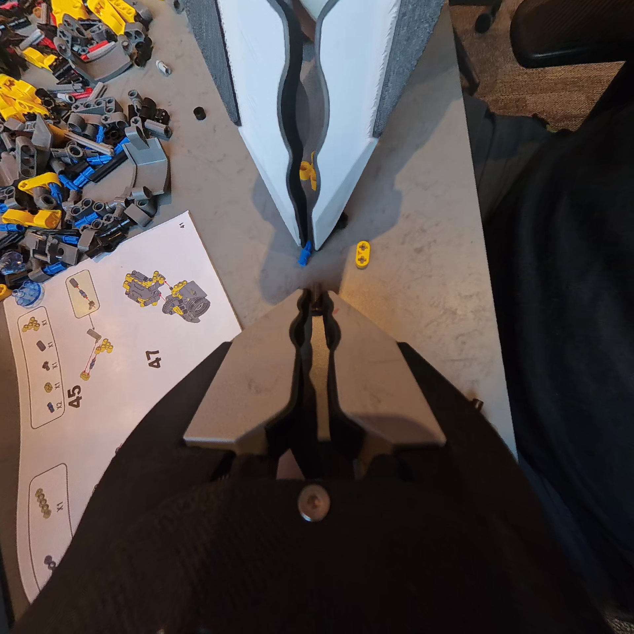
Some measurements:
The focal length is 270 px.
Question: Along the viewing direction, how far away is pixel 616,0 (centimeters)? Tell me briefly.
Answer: In this image, the depth of pixel 616,0 is roughly 22 centimeters.

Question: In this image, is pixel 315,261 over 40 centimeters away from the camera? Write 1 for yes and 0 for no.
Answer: 0

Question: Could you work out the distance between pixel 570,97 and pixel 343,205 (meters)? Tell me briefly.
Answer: A straight line from pixel 570,97 to pixel 343,205 would be 1.43 meters long.

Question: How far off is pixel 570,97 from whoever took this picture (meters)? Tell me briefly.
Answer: From the viewpoint of this photo, pixel 570,97 is 0.96 meters away.

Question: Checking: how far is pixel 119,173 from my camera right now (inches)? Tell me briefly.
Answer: Pixel 119,173 appears at a camera distance of 7 inches.

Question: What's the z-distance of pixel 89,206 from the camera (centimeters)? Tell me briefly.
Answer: From the lens, pixel 89,206 is about 17 centimeters away.

